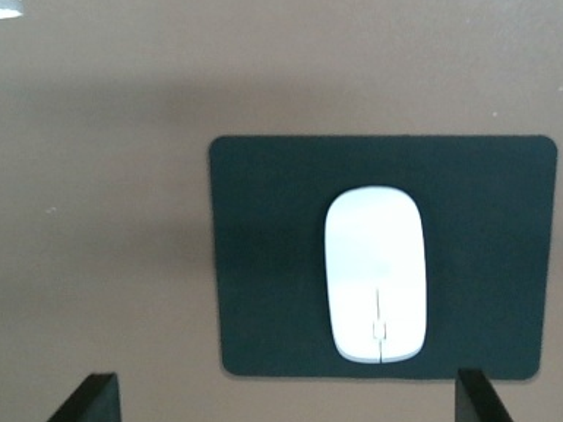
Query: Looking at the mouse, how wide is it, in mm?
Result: around 57 mm
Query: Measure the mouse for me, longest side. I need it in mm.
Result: around 112 mm
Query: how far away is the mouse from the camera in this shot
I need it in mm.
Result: around 331 mm
